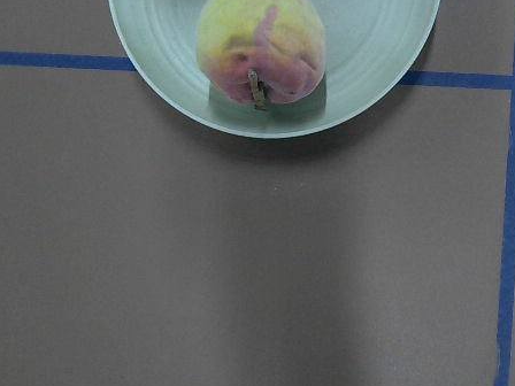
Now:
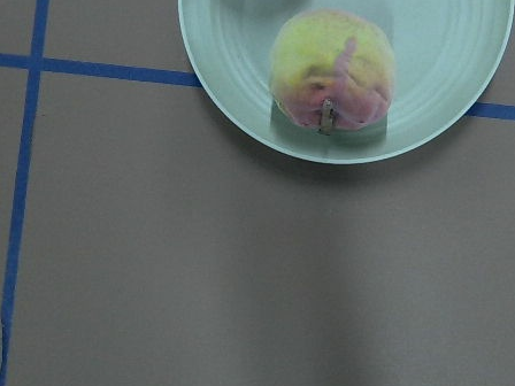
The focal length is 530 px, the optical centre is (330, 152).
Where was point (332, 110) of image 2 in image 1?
[262, 82]
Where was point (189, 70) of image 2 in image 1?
[124, 54]
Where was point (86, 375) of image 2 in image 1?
[39, 369]
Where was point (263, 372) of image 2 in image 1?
[216, 357]
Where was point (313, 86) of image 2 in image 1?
[236, 57]
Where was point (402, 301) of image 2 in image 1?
[353, 277]
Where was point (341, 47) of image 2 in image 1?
[262, 16]
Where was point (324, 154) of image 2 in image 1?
[262, 130]
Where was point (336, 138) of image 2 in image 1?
[274, 114]
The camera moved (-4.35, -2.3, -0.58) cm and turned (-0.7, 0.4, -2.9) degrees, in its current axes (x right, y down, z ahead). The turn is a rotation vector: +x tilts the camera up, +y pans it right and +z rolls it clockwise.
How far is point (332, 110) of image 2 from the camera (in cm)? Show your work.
Same point in image 1: (262, 82)
Lens distortion: small
Corrected for the turn = (262, 82) rotated by (0.7, -0.4, 2.9) degrees = (262, 72)
Disparity in x = 262 - 332 = -70 px
Pixels from centre = 262 - 330 = -68 px
Depth = (focal length * move right - pixels from centre * move ahead) / disparity = (530 * (-4.35) - (-68) * (-0.58)) / (-70) = (-2305.5 - 39.44) / (-70) = -2344.94 / (-70) = 33.5 cm
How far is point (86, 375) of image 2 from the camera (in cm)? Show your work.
Same point in image 1: (39, 369)
Lens distortion: small
Corrected for the turn = (39, 369) rotated by (0.7, -0.4, 2.9) degrees = (25, 347)
Disparity in x = 25 - 86 = -61 px
Pixels from centre = 25 - 330 = -305 px
Depth = (focal length * move right - pixels from centre * move ahead) / disparity = (530 * (-4.35) - (-305) * (-0.58)) / (-61) = (-2305.5 - 176.9) / (-61) = -2482.4 / (-61) = 40.7 cm
